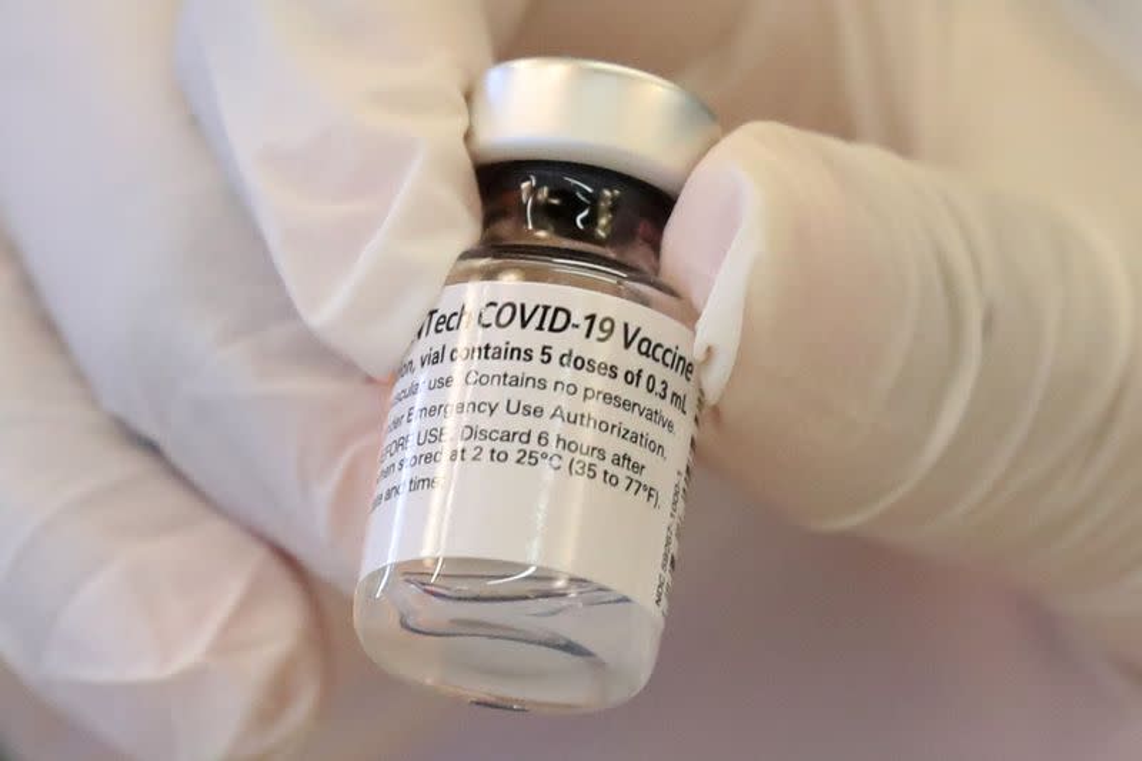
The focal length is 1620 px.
how far away is the metal crimp cap from the camera in this shot
(in centimetres) Leave out the unit.
=> 8.6
What distance is the vial neck from the camera at? (in centimetres) Leave out the unit.
=> 8.8
How far into the scene is the surface at 882,321, counting from the camera? (in centimetres) Leave out the unit.
=> 8.9
Tell me which of the white vial label and the surface at 67,130 sits nearer to the lens.
=> white vial label
